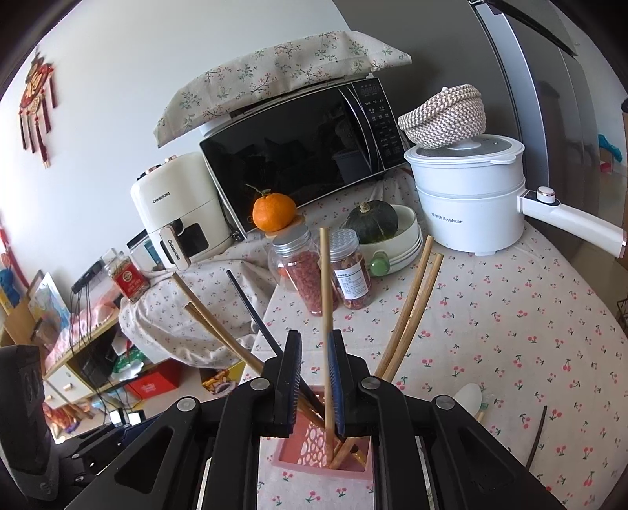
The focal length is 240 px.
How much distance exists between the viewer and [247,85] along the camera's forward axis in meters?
0.36

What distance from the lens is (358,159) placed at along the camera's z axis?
0.52 meters

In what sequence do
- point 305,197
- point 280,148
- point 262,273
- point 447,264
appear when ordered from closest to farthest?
1. point 447,264
2. point 280,148
3. point 305,197
4. point 262,273

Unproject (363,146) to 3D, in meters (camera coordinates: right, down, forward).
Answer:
(0.110, -0.301, 0.500)

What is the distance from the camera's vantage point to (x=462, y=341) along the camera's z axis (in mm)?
259

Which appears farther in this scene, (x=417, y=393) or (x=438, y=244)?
(x=438, y=244)

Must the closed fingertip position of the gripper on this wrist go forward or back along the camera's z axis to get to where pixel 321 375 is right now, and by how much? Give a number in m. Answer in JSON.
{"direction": "forward", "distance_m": 0.177}

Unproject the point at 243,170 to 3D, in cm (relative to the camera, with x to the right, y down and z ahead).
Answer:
(-15.3, -22.5, 46.5)

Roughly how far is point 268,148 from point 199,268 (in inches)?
13.26

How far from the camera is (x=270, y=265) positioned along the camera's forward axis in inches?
19.43

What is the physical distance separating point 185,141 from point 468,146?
81.5 centimetres

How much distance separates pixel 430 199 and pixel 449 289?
0.505ft

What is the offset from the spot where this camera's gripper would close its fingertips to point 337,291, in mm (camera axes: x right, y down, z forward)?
(34, -11, 262)

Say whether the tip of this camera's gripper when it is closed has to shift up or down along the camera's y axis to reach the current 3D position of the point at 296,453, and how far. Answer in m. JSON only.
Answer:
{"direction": "down", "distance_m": 0.109}

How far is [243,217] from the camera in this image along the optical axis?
20.07 inches

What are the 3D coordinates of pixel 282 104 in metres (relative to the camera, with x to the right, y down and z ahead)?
(-0.071, -0.361, 0.413)

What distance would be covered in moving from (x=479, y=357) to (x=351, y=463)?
0.19 meters

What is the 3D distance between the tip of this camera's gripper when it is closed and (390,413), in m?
0.07

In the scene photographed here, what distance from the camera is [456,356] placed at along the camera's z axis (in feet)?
0.81

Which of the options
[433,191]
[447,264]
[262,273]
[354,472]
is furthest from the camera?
[262,273]

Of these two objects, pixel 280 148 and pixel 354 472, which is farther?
pixel 280 148

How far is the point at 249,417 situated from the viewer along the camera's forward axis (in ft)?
0.20

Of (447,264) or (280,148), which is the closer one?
(447,264)

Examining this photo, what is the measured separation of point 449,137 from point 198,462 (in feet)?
1.46

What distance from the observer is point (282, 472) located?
205 millimetres

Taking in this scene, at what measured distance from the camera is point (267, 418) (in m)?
0.07

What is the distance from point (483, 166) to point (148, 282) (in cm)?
84.1
